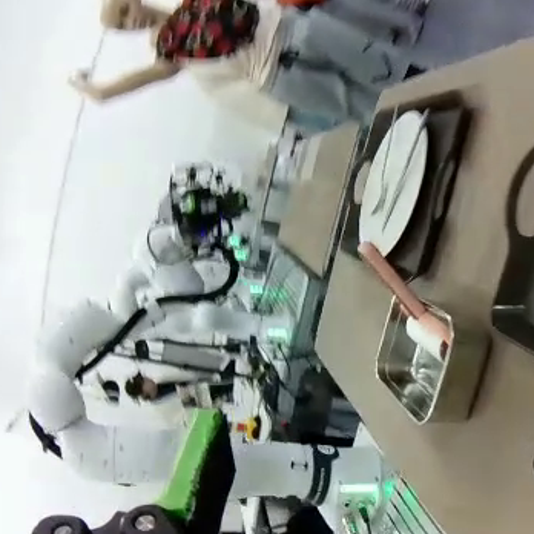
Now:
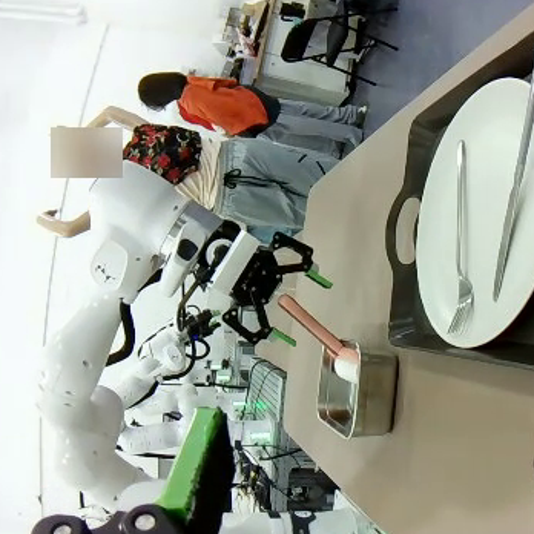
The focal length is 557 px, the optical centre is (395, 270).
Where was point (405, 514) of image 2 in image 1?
[473, 521]
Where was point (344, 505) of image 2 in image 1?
[369, 446]
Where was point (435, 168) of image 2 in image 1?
out of view
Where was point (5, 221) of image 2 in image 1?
[35, 71]
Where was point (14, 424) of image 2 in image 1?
[21, 278]
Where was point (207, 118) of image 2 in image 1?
out of view
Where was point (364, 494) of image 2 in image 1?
[417, 472]
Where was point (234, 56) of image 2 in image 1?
out of view
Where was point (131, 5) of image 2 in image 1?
out of view
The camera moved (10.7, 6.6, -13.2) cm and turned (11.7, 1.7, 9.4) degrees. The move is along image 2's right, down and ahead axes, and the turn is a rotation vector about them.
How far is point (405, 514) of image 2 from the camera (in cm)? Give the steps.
Same point in image 1: (473, 521)
Lens distortion: too large to triangulate
Depth: about 61.8 cm
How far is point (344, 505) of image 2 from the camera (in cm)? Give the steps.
Same point in image 1: (369, 446)
Lens distortion: too large to triangulate
Depth: about 119.2 cm
